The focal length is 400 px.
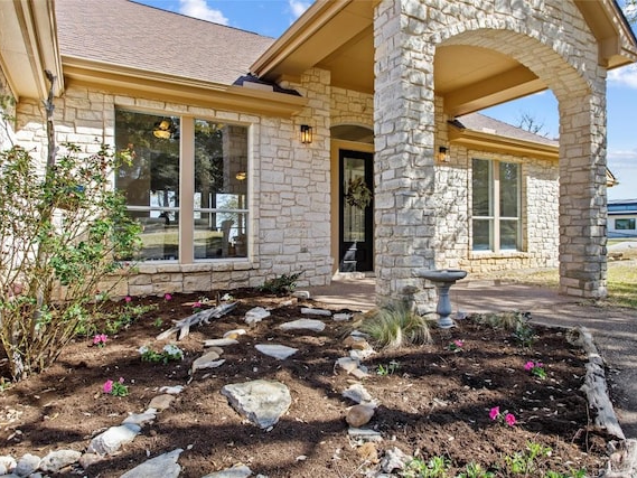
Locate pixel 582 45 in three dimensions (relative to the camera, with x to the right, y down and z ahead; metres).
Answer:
(3.62, -2.65, 5.41)

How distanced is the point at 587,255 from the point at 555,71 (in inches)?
102

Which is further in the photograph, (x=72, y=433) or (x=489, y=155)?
(x=489, y=155)

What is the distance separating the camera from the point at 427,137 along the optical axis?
398cm

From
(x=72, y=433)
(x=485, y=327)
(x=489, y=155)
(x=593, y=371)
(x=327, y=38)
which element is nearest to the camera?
(x=72, y=433)

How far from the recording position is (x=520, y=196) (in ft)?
31.0

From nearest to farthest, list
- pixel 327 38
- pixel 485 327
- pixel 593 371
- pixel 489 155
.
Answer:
pixel 593 371 → pixel 485 327 → pixel 327 38 → pixel 489 155

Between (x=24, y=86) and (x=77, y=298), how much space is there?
120 inches

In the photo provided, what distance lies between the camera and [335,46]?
17.3 ft

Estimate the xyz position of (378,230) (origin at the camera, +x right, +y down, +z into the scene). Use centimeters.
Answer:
(63, -9, 413)

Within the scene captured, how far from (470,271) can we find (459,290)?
2.75 metres

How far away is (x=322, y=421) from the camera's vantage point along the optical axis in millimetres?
2068

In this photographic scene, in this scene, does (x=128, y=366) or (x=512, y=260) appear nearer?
(x=128, y=366)

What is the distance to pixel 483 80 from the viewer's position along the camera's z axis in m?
7.13

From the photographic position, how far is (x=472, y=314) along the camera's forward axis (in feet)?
13.6

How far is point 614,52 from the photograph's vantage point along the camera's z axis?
5499mm

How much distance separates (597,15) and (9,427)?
7.46m

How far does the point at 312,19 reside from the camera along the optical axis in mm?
4752

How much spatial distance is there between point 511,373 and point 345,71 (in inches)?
211

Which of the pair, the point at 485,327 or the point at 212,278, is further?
the point at 212,278

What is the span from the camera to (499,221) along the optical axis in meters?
9.08

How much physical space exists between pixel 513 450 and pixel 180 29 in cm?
774

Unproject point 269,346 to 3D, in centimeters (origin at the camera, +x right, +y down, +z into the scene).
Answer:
(-39, 85, 319)
